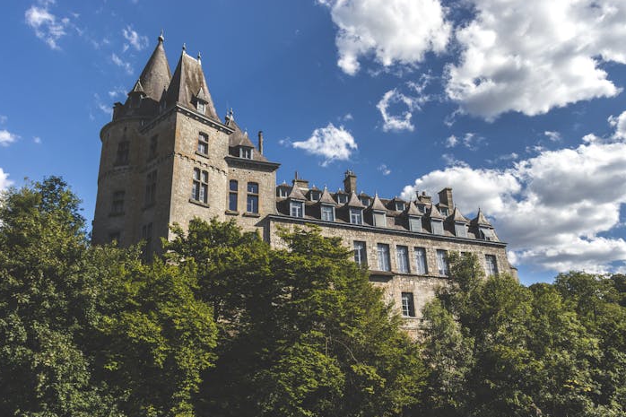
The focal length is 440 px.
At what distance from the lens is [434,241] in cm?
3610

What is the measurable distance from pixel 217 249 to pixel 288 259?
404cm

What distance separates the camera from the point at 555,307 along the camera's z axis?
79.6ft

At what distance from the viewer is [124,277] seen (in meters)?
19.2

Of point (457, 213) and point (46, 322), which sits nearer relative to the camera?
point (46, 322)

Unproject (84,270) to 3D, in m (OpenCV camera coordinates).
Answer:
(-8.87, 2.40, 17.31)

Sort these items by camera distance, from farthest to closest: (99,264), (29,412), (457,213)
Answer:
(457,213)
(99,264)
(29,412)

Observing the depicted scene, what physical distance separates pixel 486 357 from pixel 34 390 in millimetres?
19488

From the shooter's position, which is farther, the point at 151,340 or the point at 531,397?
the point at 531,397

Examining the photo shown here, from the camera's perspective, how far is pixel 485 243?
1508 inches

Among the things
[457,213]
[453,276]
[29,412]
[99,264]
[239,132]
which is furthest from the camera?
[457,213]

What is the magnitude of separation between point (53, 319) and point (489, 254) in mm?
33166

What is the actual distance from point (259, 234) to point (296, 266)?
9.74 meters

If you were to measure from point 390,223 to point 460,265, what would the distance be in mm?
10412

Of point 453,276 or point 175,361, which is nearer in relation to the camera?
point 175,361

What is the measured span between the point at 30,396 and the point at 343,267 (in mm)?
13479

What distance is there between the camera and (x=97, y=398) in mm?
15905

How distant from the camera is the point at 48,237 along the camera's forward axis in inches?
683

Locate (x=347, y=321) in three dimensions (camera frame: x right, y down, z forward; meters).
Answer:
(1.62, 5.29, 20.78)

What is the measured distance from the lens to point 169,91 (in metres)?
29.8

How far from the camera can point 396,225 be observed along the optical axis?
1409 inches

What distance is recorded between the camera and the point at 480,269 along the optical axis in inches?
1023

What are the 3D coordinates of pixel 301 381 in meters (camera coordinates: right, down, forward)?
(-0.44, 6.90, 17.72)
